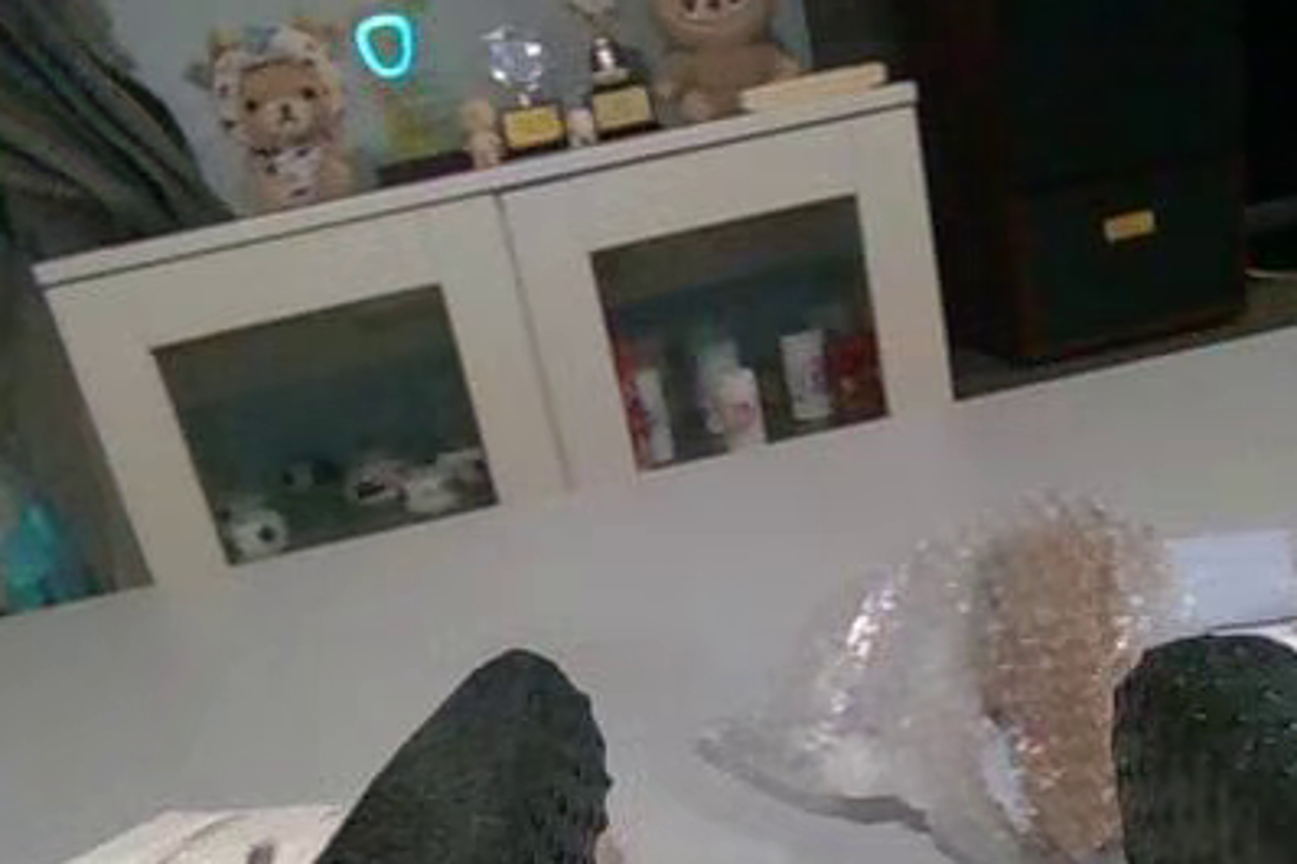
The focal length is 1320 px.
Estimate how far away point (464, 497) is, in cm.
115.2
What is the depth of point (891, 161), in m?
1.105
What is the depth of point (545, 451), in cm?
112.0
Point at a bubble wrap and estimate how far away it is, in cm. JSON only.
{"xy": [949, 696], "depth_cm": 31.9}
